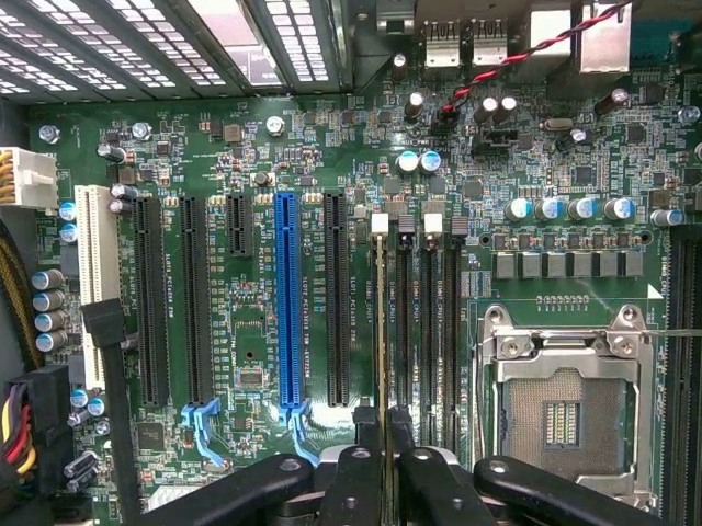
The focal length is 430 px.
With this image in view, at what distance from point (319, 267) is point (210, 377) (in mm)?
69

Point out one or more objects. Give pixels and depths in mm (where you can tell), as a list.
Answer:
- ram [381, 330]
- empty processor socket [565, 411]: 183 mm

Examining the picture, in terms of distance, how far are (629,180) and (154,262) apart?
0.20 meters

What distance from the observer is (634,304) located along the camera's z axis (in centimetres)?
18.1

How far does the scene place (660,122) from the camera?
17.6 centimetres

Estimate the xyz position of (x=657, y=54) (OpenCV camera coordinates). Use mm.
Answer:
(124, -86, 172)

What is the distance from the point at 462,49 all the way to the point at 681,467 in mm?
198

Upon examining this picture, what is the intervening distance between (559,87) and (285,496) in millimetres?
170

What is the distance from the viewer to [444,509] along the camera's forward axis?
0.08m

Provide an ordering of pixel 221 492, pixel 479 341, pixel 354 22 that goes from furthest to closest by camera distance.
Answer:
1. pixel 479 341
2. pixel 354 22
3. pixel 221 492

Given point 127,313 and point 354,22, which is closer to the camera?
point 354,22

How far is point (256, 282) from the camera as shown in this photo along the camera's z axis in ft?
0.62

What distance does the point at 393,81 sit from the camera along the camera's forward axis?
0.18m

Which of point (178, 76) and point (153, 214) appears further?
point (153, 214)

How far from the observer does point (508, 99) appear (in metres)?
0.17

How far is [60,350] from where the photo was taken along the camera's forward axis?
195mm

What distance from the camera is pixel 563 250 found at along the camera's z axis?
0.18 m

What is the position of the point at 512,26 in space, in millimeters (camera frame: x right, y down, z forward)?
(61, -91, 161)
